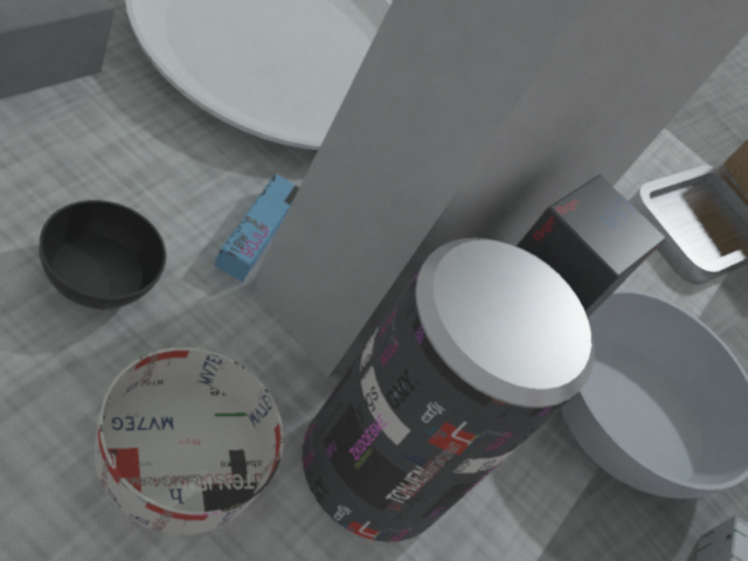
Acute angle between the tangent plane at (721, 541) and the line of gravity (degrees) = 0
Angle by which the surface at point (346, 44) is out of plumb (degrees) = 90
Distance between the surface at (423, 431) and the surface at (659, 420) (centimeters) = 20.7
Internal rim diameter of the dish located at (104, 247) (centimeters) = 4.8
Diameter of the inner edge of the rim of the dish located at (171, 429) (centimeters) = 6.7
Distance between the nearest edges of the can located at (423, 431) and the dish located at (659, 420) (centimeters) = 6.3
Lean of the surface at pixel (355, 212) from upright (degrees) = 0
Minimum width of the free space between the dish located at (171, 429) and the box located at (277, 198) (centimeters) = 5.7
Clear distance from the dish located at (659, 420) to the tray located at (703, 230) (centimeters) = 6.9
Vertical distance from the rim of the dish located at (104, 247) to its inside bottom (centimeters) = 1.6
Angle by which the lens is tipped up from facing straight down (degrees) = 44
